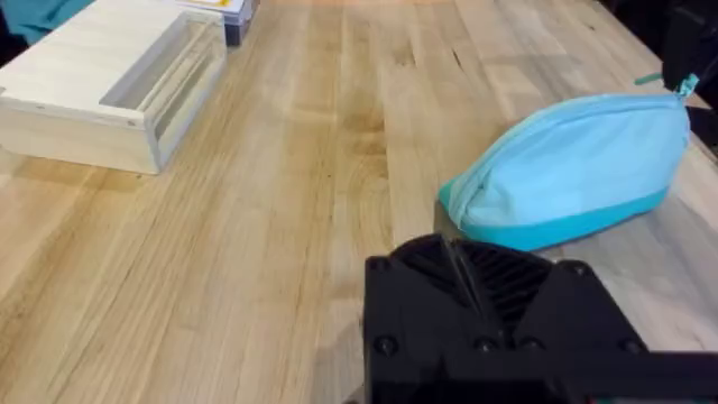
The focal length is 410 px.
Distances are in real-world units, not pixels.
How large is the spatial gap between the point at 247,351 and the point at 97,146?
0.609ft

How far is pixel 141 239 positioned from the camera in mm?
271

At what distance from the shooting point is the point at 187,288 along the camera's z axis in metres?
0.252

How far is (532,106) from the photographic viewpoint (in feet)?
1.546

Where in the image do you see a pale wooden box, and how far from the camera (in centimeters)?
[113,90], 29.2 centimeters

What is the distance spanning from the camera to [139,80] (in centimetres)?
31.9

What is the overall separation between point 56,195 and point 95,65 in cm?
10.1

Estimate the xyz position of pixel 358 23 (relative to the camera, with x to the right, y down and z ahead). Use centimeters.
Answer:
(0.4, -24.9, 55.4)

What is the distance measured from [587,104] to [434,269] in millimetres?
226

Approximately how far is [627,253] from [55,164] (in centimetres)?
45.0

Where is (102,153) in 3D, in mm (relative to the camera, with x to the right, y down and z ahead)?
(-183, -39, 296)

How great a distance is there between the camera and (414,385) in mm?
96

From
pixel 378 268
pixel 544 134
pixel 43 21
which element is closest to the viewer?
pixel 378 268

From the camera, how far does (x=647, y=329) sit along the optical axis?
28.3 cm

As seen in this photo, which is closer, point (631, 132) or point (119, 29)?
point (631, 132)

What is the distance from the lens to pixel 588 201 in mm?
306

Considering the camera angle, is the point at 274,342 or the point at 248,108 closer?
the point at 274,342

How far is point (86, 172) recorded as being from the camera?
0.303 meters

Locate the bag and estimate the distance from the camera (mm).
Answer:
(572, 158), 294 mm
